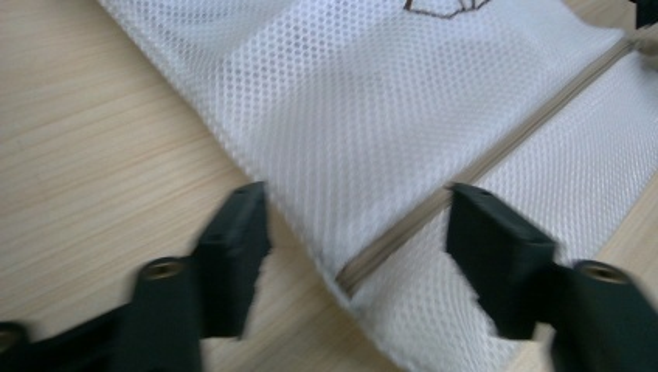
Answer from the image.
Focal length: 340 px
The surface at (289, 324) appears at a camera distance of 0.134 m.
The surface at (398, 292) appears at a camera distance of 0.107 m.
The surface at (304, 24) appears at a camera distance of 0.173 m.
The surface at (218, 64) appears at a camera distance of 0.160 m.
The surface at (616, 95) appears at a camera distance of 0.215 m.
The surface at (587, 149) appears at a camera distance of 0.188 m.
